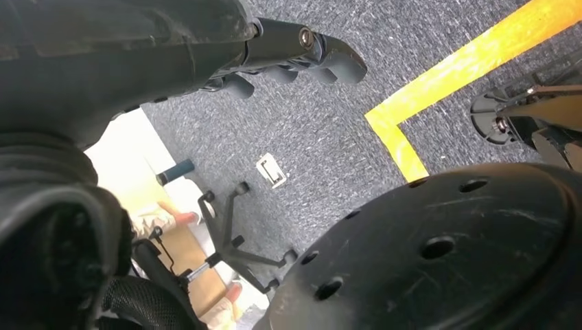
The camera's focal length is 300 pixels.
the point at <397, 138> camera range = 44.6 centimetres.
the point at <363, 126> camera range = 44.1 centimetres.
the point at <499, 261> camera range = 6.5 centimetres.
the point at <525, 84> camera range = 35.2 centimetres.
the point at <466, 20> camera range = 35.7 centimetres.
